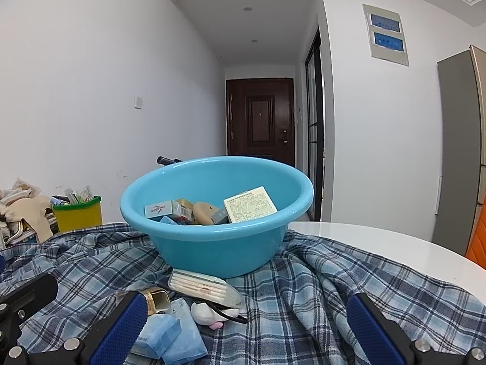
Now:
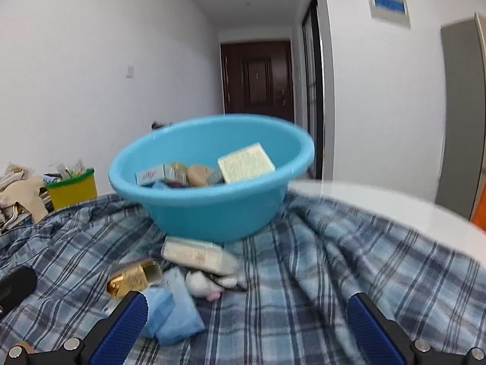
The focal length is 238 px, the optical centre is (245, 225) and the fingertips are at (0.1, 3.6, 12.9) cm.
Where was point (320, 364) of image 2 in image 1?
out of view
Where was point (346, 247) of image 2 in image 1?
[341, 283]
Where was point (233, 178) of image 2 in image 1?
[238, 217]
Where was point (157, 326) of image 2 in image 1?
[164, 349]
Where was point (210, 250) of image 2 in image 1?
[214, 283]
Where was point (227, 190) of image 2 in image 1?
[231, 228]
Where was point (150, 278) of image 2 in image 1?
[158, 305]
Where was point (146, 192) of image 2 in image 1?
[155, 225]
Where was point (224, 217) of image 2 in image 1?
[228, 254]
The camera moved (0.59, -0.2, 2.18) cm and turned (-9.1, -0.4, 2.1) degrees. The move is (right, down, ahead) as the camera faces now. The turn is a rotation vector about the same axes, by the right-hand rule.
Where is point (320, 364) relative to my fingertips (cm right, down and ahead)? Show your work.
In image 1: out of view, so can't triangulate
Depth by eye: about 16.1 cm
Right of the camera: about 6.0 cm
Down from the camera: about 11.2 cm
From the fingertips = (right, down, depth) - fingertips = (6.0, 11.2, 16.1) - (0.1, 3.6, 12.9) = (5.9, 7.6, 3.2) cm
Between the fingers? no
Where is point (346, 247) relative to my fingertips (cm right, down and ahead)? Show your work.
In image 1: (341, 283)
Lens distortion: small
Without the rotation = (341, 283) rotated by (9.1, 0.4, -2.1) degrees = (342, 241)
Disparity in y = 241 - 247 = -6 px, too small to triangulate
Depth by eye: about 24.6 cm
Right of the camera: about 11.3 cm
Down from the camera: about 2.4 cm
From the fingertips = (right, down, depth) - fingertips = (11.3, 2.4, 24.6) - (0.1, 3.6, 12.9) = (11.2, -1.2, 11.7) cm
Between the fingers? no
